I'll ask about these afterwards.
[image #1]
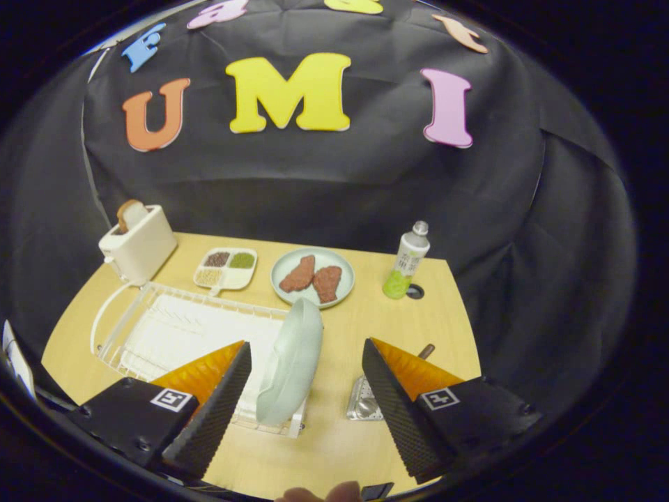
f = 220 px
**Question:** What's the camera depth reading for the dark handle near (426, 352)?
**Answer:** The depth of the dark handle near (426, 352) is 255 mm.

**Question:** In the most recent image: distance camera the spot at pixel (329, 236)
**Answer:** The spot at pixel (329, 236) sits 794 mm from the camera.

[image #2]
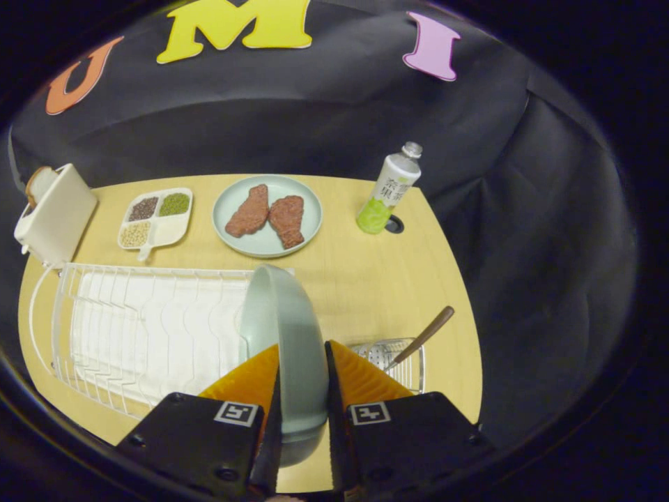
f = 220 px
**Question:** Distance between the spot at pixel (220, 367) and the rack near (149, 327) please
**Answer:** The straight-line distance between the spot at pixel (220, 367) and the rack near (149, 327) is 138 mm.

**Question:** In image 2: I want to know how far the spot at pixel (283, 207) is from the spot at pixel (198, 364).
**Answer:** The spot at pixel (198, 364) lies at a distance from the spot at pixel (283, 207) of about 354 mm.

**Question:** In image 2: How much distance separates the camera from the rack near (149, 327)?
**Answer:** Along the camera's viewing axis, the rack near (149, 327) is 239 mm out.

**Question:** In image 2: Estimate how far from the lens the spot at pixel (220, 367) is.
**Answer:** The spot at pixel (220, 367) lies at roughly 244 mm from the camera.

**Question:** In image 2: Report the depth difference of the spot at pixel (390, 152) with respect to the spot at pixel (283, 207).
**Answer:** Along the viewing axis, the spot at pixel (390, 152) lies beyond the spot at pixel (283, 207) by 191 mm.

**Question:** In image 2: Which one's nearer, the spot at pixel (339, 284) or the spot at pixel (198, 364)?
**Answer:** Looking at the spot at pixel (339, 284) and the spot at pixel (198, 364), the camera sits closer to the spot at pixel (198, 364).

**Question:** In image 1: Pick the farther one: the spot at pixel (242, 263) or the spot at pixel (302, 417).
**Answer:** For the spot at pixel (242, 263) versus the spot at pixel (302, 417), the deeper object is the spot at pixel (242, 263).

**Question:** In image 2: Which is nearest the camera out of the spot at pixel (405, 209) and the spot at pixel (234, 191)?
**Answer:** Between the spot at pixel (405, 209) and the spot at pixel (234, 191), the lens is nearest to the spot at pixel (234, 191).

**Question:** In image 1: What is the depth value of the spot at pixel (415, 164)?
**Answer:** The spot at pixel (415, 164) lies at roughly 607 mm from the camera.

